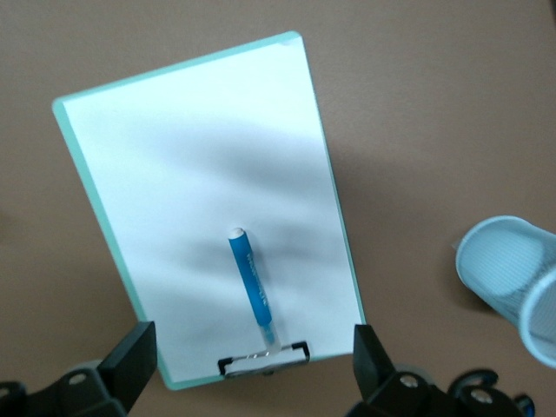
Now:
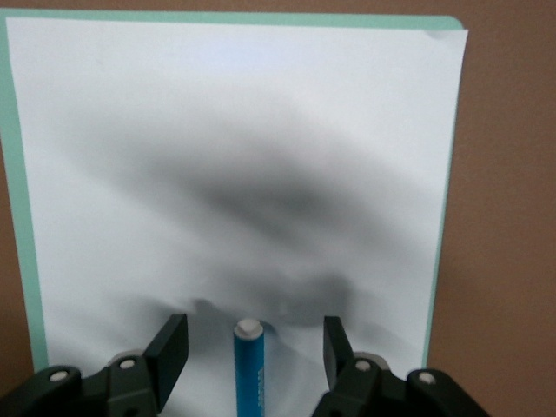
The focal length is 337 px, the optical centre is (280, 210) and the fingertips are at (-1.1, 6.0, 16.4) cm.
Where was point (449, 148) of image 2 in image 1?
[316, 105]
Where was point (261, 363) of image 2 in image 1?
[249, 250]
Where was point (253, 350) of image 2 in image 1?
[239, 243]
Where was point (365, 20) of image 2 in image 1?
[247, 47]
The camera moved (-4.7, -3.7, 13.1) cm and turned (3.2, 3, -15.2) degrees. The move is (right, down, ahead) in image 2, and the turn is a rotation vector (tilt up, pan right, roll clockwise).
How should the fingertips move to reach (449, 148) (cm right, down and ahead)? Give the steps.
In image 1: (316, 105)
Lens distortion: small
Without the rotation = (316, 105) rotated by (-3.2, -3, 15.2) degrees = (321, 136)
Disparity in x = 321 − 449 = -128 px
Pixels from centre = 321 − 280 = 41 px
Depth = (focal length × move right − pixels from centre × move ahead) ÷ disparity = (337 × (-4.7) − 41 × 13.1) ÷ (-128) = (-1583.9 − 537.1) ÷ (-128) = -2121 ÷ (-128) = 16.6 cm
Right of the camera = (x − centre x) × depth ÷ focal length = (449 − 280) × 16.6 ÷ 337 = 8.3 cm
Down from the camera = (y − centre y) × depth ÷ focal length = (148 − 210) × 16.6 ÷ 337 = -3.1 cm
From the fingertips = (right, down, depth) − fingertips = (8.3, -3.1, 16.6) − (-1.1, 6.0, 16.4) = (9.4, -9.1, 0.2) cm
Would the fingertips close on that exact spot? no
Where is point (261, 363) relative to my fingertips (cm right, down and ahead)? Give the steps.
In image 1: (249, 250)
Lens distortion: small
Without the rotation = (249, 250) rotated by (-3.2, -3, 15.2) degrees = (219, 257)
Disparity in y = 257 − 363 = -106 px
Pixels from centre = 257 − 210 = 47 px
Depth = (focal length × move down − pixels from centre × move ahead) ÷ disparity = (337 × (-3.7) − 47 × 13.1) ÷ (-106) = (-1246.9 − 615.7) ÷ (-106) = -1862.6 ÷ (-106) = 17.6 cm
Right of the camera = (x − centre x) × depth ÷ focal length = (261 − 280) × 17.6 ÷ 337 = -1.0 cm
Down from the camera = (y − centre y) × depth ÷ focal length = (363 − 210) × 17.6 ÷ 337 = 8.0 cm
From the fingertips = (right, down, depth) − fingertips = (-1.0, 8.0, 17.6) − (-1.1, 6.0, 16.4) = (0.1, 2.0, 1.2) cm
Would the fingertips close on that exact spot? no
